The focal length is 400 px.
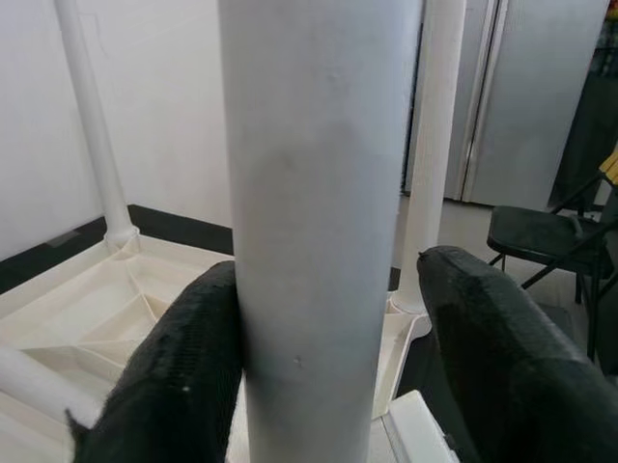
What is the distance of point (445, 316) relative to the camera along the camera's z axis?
0.084 m

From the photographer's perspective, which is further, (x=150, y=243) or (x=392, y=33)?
(x=150, y=243)

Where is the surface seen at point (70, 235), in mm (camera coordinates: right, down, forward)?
(-432, 7, 686)

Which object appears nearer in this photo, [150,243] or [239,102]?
[239,102]

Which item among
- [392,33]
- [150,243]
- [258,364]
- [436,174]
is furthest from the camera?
[150,243]

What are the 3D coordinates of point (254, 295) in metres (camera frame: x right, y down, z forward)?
(-0.012, 0.012, 0.076)

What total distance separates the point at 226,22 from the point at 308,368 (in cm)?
6.4

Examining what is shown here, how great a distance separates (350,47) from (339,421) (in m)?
0.074

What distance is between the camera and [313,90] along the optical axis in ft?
0.200

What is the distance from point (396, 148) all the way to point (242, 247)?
0.110ft

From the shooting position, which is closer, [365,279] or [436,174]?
[365,279]

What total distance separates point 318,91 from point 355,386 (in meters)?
0.059

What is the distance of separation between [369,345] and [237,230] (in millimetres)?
36

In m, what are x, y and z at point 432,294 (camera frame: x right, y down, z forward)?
(0.027, 0.015, 0.091)

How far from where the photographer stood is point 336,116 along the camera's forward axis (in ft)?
0.204

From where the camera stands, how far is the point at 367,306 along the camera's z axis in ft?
0.248

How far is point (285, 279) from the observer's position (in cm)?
7.2

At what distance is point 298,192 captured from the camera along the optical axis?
0.216 feet

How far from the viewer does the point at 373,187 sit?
0.221 ft

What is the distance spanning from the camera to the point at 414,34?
6.4cm

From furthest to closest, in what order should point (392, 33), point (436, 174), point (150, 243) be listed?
1. point (150, 243)
2. point (436, 174)
3. point (392, 33)

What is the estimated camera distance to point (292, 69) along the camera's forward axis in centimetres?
6.1
